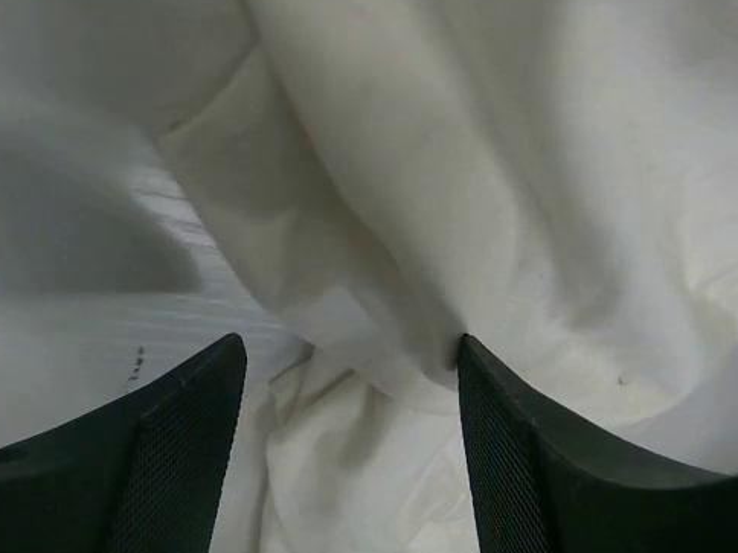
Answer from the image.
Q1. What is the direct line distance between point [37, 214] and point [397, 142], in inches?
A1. approx 3.0in

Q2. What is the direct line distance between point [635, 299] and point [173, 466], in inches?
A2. approx 4.3in

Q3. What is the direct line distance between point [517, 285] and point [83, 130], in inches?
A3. approx 4.0in

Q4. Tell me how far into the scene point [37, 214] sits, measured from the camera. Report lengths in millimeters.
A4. 124mm or so.

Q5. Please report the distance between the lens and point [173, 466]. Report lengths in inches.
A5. That's 3.8in.

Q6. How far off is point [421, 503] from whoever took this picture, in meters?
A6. It's 0.221m away.

